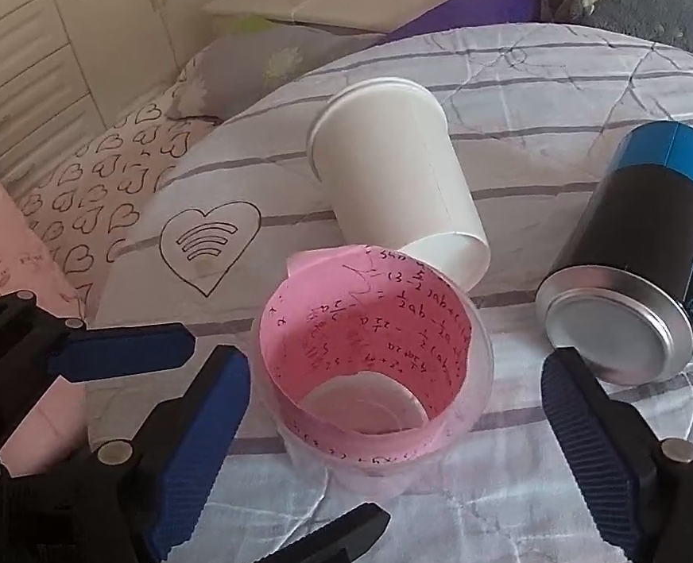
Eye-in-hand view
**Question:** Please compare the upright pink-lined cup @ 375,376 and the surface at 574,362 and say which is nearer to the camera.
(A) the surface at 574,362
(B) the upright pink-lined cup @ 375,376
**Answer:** A

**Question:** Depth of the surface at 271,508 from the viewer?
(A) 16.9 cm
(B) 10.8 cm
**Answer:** A

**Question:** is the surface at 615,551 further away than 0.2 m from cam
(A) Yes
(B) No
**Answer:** B

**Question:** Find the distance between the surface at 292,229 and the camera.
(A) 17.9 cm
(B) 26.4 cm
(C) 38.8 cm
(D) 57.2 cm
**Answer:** B

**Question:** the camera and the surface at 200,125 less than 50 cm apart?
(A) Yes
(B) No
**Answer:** B

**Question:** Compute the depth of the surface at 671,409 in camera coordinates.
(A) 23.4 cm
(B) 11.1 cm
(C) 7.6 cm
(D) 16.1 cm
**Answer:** D

